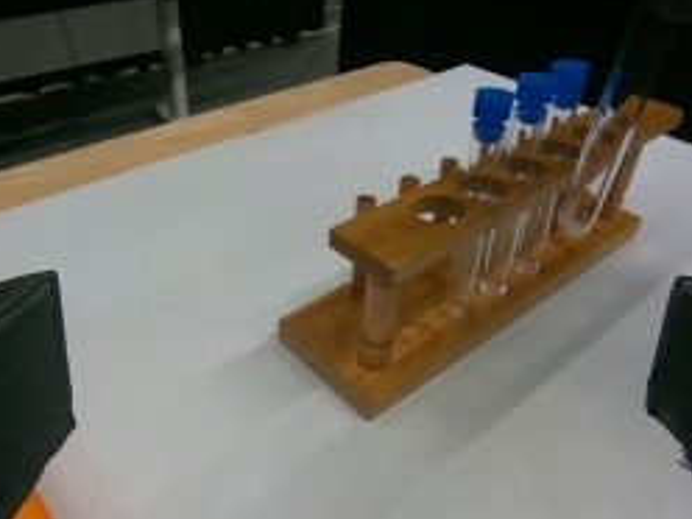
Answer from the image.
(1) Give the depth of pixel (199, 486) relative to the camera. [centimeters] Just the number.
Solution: 23.7
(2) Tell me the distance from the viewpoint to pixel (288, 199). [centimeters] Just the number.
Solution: 41.9
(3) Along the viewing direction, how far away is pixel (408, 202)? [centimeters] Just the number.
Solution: 25.8
